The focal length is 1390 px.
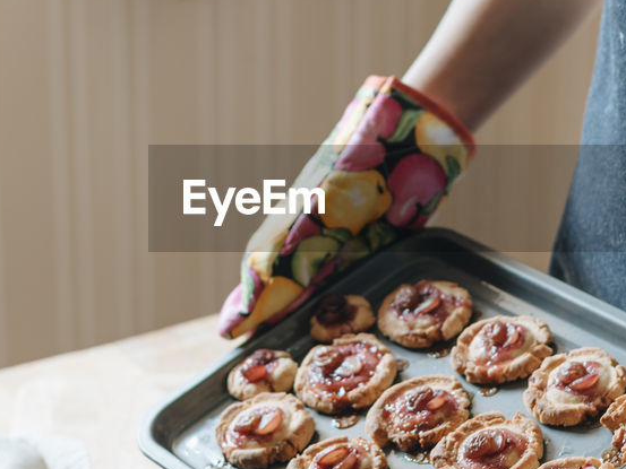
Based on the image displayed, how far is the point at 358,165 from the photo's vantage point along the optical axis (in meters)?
1.10

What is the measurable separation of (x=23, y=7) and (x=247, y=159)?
469mm

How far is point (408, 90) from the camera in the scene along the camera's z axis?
112cm

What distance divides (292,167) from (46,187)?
0.44 m

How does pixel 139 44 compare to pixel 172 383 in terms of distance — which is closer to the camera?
pixel 172 383

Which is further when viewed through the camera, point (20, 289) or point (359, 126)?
point (20, 289)

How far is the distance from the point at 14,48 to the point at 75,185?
0.78ft

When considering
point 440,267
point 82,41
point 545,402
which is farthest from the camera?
point 82,41

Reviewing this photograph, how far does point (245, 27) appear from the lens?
2.19 meters

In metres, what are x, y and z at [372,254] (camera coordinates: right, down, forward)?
(0.05, 0.02, 1.13)

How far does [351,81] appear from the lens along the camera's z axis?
2343 millimetres

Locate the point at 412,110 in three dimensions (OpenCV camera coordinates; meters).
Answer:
(0.08, -0.10, 1.12)

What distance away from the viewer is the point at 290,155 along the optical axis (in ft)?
7.68

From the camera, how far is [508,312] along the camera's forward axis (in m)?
1.09

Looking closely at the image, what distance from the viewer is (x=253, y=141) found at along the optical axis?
7.47ft

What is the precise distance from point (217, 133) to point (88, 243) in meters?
0.27

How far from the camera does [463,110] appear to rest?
46.0 inches

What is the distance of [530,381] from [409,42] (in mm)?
1453

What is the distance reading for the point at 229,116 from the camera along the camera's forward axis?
7.34ft

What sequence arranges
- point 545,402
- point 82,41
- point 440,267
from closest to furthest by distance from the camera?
point 545,402
point 440,267
point 82,41

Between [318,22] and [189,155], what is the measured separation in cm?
31

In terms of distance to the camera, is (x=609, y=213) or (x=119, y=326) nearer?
(x=609, y=213)

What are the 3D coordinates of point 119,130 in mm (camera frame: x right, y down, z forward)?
(-296, -160, 2134)
